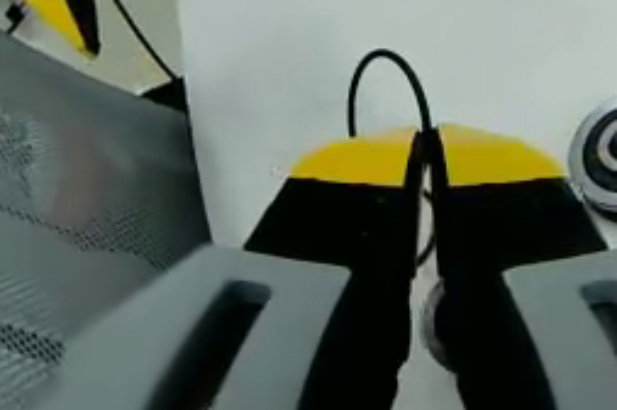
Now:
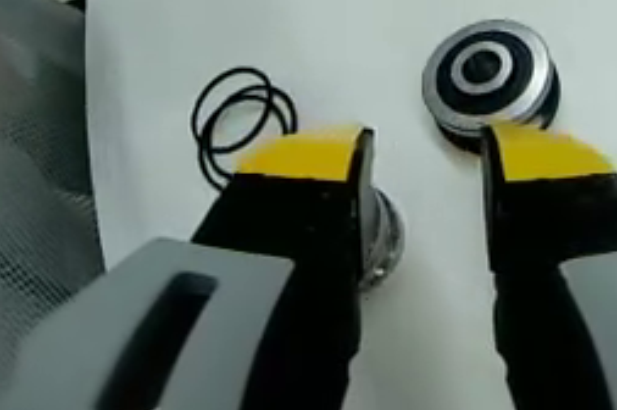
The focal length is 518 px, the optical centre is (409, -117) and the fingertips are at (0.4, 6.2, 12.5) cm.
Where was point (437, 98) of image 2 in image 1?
[586, 177]
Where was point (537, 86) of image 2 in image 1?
out of view
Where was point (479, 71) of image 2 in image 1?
out of view
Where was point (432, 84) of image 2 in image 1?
[579, 162]
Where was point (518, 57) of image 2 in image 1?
out of view
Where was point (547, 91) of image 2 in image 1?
out of view
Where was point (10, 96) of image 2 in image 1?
[111, 195]
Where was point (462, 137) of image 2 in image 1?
[614, 213]
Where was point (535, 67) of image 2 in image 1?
out of view
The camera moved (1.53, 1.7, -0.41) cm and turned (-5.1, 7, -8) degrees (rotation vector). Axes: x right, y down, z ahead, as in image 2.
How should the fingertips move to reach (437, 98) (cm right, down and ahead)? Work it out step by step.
In image 1: (586, 177)
Lens distortion: too large to triangulate
Depth ≈ 14.7 cm
Right of the camera ≈ 0.9 cm
Down from the camera ≈ 6.5 cm
Offset = (right, down, depth) - fingertips = (0.9, 6.5, 14.7) - (0.4, 6.2, 12.5) = (0.5, 0.3, 2.2) cm
Would closing now pinch that exact spot? no
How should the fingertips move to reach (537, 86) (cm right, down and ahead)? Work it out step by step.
In image 1: out of view, so can't triangulate
Depth ≈ 13.8 cm
Right of the camera ≈ 3.7 cm
Down from the camera ≈ 5.9 cm
Offset = (right, down, depth) - fingertips = (3.7, 5.9, 13.8) - (0.4, 6.2, 12.5) = (3.3, -0.3, 1.3) cm
Would closing now pinch that exact spot? maybe
